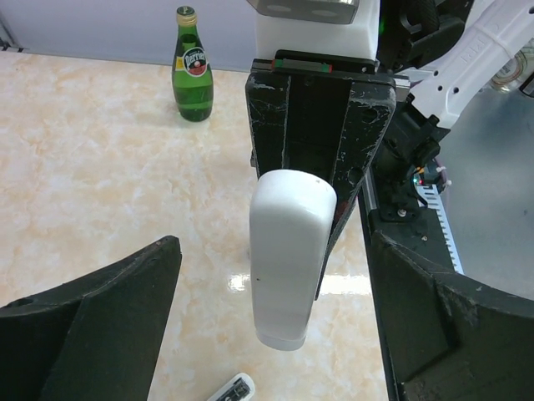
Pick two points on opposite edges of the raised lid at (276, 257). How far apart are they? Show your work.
Actual size ≈ 2.7 cm
Endpoints: (249, 252), (321, 267)
Apparent size = √((321 - 249)² + (267 - 252)²) = 74 px
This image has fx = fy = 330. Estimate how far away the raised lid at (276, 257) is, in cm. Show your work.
Distance from the camera = focal length · actual size / apparent size = 330 · 2.7 / 74 = 12.0 cm
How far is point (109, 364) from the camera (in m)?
0.088
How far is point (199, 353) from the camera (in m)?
0.400
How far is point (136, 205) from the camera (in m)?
0.495
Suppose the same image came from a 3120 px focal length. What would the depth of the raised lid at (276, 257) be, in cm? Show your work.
Distance from the camera = focal length · actual size / apparent size = 3120 · 2.7 / 74 = 113.8 cm
